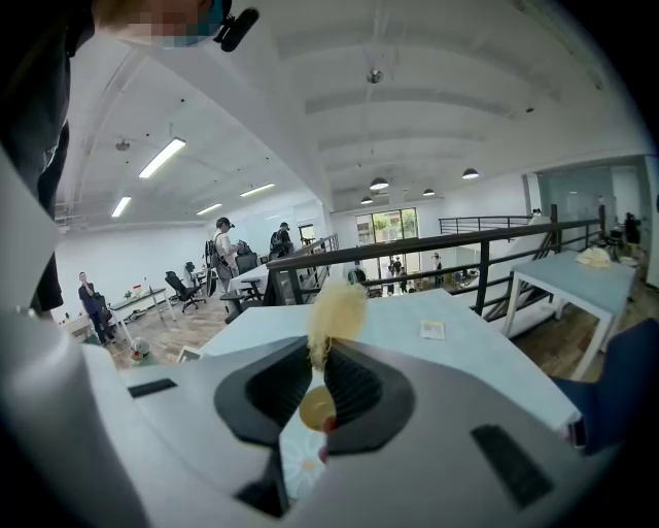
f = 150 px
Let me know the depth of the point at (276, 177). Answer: Roughly 472.6 cm.
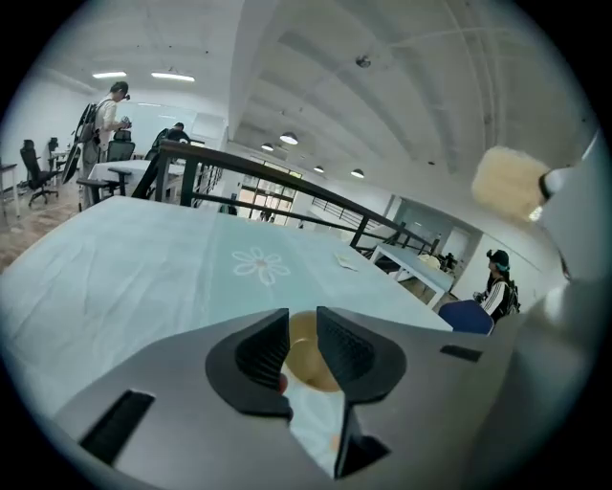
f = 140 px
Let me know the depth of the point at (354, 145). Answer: Roughly 507.2 cm.
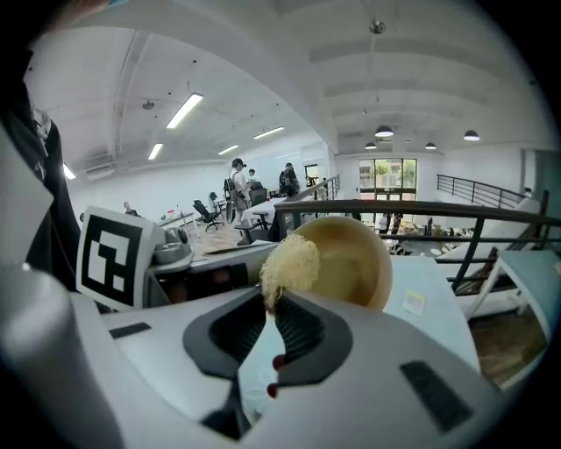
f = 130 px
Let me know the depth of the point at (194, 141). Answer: Roughly 459.7 cm.
